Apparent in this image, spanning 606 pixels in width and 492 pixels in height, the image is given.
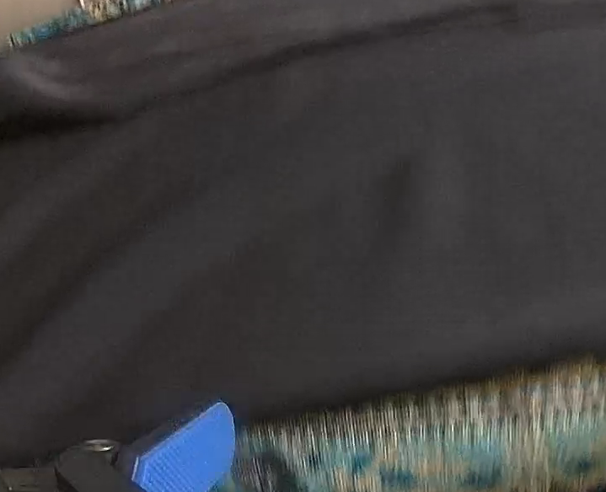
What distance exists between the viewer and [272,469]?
15.8cm

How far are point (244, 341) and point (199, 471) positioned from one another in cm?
7.0

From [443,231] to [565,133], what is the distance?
0.06m

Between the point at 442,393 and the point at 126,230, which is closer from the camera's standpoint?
the point at 442,393

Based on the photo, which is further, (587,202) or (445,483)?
(587,202)

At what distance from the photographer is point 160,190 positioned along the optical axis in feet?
0.78

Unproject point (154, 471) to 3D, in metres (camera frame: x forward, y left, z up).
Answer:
(0.094, 0.025, -0.035)

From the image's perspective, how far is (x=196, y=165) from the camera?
24.4cm

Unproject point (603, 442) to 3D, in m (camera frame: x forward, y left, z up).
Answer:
(0.141, -0.075, -0.051)

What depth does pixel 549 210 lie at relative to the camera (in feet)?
0.60

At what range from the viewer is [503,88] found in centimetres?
23.1

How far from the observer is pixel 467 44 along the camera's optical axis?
0.852 feet

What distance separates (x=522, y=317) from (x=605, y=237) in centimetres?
3.9

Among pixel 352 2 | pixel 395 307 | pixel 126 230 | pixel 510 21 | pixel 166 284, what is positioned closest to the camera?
pixel 395 307

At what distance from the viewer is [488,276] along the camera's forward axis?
0.17m

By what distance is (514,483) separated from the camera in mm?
144

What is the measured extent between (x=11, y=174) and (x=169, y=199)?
4.26 inches

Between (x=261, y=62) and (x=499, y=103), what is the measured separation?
120 millimetres

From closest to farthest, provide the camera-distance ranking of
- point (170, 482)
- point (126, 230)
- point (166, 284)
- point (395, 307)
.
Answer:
point (170, 482) < point (395, 307) < point (166, 284) < point (126, 230)

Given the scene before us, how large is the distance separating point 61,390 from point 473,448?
122 mm

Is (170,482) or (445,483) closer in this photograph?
(170,482)

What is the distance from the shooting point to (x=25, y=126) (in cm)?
30.5

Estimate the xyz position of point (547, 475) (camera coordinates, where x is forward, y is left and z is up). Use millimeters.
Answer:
(143, -60, -59)
